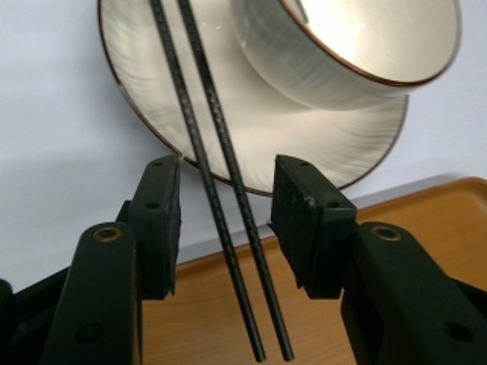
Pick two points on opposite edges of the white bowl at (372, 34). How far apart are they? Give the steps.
Physical span ~ 9.5 cm
Edge pixels: (245, 54), (454, 54)
Span in pixels = 454 - 245 = 209 px
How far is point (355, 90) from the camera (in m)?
0.137
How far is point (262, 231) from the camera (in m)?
0.179
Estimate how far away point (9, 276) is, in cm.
13.8
